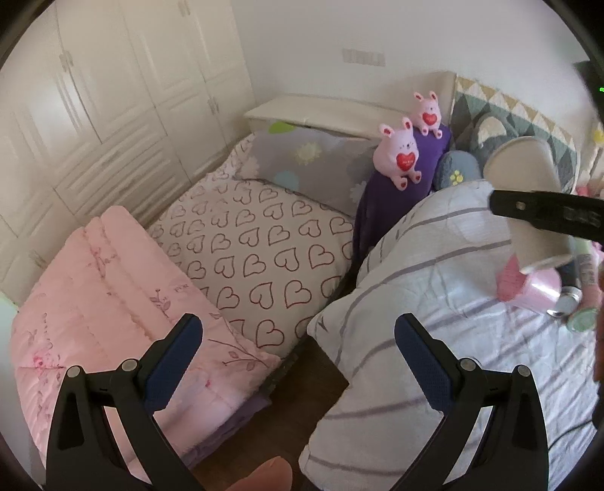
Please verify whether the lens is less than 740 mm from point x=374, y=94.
No.
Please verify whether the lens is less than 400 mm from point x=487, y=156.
No.
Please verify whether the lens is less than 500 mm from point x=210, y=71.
No.
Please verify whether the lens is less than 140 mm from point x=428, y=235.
No.
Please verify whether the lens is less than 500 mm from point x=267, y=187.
No.
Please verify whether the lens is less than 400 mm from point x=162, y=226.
No.
